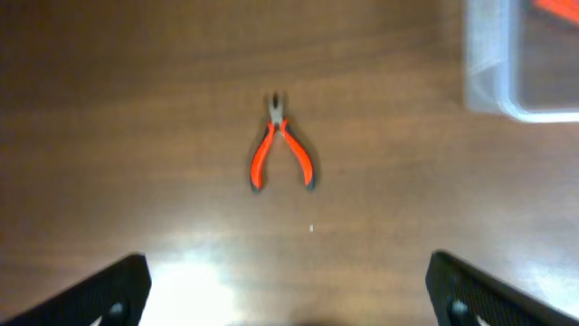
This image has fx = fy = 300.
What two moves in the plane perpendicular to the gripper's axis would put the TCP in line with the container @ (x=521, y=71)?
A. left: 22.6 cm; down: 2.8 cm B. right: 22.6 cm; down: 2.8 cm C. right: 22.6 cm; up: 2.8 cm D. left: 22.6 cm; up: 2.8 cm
C. right: 22.6 cm; up: 2.8 cm
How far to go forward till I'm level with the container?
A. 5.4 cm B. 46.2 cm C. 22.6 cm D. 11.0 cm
C. 22.6 cm
